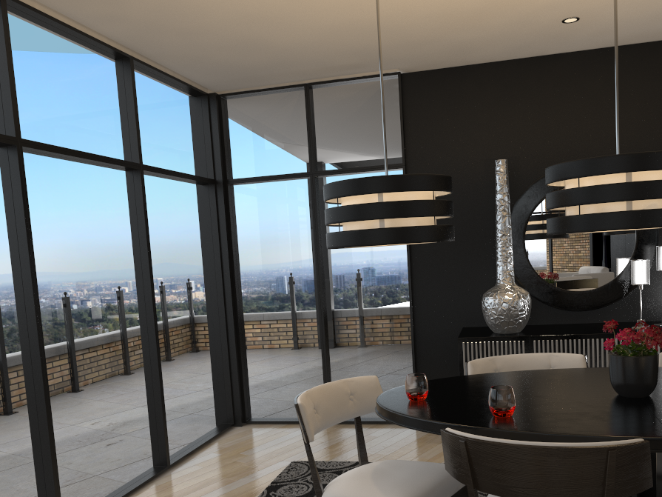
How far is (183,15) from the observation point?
375 centimetres

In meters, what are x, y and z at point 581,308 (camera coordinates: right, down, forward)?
(1.86, 0.44, 4.81)

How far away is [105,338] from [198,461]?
1205 millimetres

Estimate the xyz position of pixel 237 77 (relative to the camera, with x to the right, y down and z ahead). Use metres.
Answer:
(-0.69, -1.25, 5.02)

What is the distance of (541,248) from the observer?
4893mm

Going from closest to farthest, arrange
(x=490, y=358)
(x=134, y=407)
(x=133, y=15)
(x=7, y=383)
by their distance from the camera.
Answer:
(x=7, y=383)
(x=490, y=358)
(x=133, y=15)
(x=134, y=407)

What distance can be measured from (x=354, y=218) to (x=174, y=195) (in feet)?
8.62

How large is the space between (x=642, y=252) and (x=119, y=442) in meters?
3.81

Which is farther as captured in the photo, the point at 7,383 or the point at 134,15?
the point at 134,15

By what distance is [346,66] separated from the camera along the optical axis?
490 cm

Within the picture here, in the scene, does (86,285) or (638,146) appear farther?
(638,146)

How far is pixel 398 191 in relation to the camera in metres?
2.50

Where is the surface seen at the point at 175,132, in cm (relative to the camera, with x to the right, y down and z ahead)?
(-114, -85, 496)

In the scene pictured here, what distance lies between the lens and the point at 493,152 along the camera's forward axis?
197 inches

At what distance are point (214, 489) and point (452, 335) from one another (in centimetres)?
220

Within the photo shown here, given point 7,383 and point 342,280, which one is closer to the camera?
point 7,383

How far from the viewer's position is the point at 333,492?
2617mm

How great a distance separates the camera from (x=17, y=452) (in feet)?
10.2

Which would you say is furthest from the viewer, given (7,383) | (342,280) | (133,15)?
(342,280)

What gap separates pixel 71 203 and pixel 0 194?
53 cm

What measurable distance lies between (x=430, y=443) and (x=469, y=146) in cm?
224

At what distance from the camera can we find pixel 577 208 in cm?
248

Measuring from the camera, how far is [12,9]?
3.44 meters
